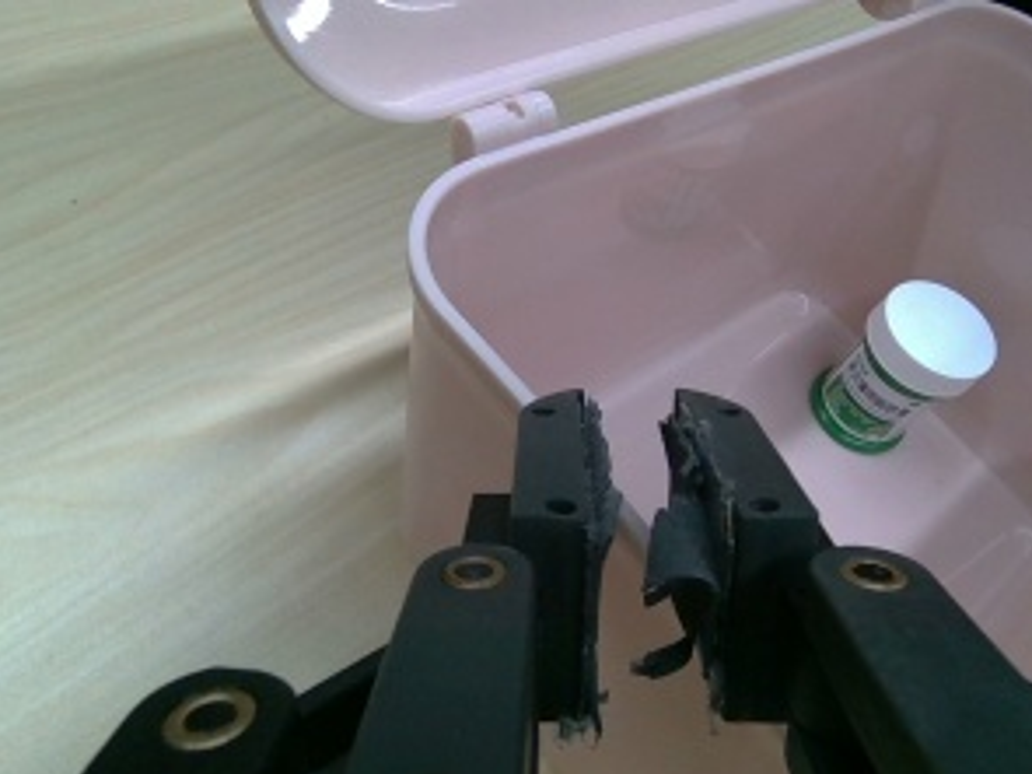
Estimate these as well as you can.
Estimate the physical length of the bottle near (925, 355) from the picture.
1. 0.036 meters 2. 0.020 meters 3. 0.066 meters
3
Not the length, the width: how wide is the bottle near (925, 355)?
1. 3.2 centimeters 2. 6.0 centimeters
1
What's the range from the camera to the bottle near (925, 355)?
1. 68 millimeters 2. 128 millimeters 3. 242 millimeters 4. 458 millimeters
3
